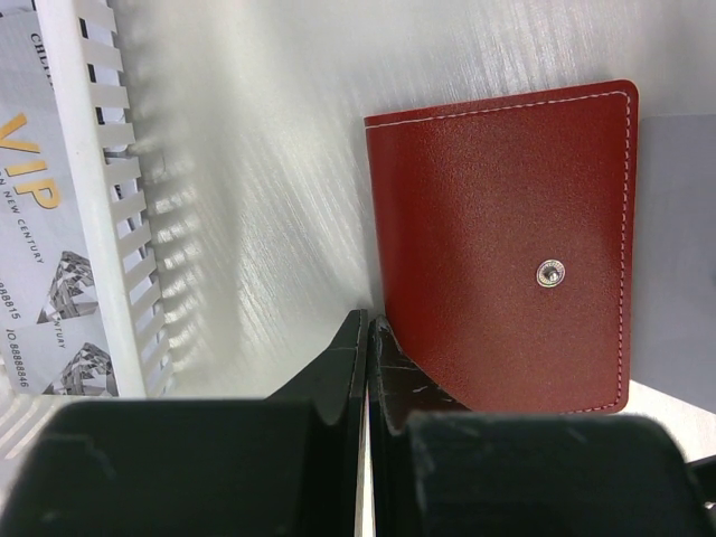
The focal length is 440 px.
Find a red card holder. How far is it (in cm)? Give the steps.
Position in the image: (503, 195)
Opposite edges: (382, 271), (631, 244)
Span in pixels = √((631 - 382)² + (271 - 244)²) = 250 px
True span ≈ 7.2 cm
Depth = focal length × true span / span in pixels = 440 × 7.2 / 250 = 12.7 cm
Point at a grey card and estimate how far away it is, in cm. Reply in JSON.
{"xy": [669, 137], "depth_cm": 11.8}
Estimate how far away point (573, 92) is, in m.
0.113
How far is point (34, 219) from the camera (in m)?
0.131
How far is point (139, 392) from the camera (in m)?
0.112
